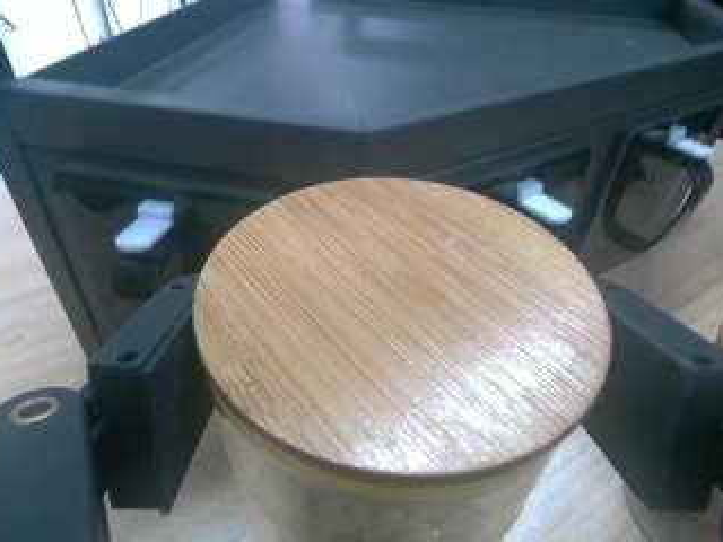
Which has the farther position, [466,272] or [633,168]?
[633,168]

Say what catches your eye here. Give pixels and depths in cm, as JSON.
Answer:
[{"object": "lid", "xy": [398, 324], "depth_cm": 7.1}]

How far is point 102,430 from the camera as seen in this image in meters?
0.066

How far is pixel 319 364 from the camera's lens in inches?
2.56

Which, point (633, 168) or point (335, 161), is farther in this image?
point (633, 168)

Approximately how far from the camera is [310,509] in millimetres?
64

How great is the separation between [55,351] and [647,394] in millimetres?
242

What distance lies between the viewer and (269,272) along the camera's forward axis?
77 millimetres

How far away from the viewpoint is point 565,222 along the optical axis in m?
0.165

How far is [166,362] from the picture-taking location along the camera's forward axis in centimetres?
7.0

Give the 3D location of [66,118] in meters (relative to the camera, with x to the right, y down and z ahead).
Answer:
(-0.088, -0.045, 0.143)

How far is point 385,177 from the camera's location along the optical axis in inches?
5.55

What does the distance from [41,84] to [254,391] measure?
13.4 centimetres

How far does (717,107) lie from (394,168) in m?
0.196

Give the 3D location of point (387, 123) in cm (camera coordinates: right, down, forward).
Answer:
(0.7, -4.0, 13.3)

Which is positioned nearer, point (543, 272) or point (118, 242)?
point (543, 272)

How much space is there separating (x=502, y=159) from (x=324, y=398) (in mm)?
129

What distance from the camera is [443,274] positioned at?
0.258 feet
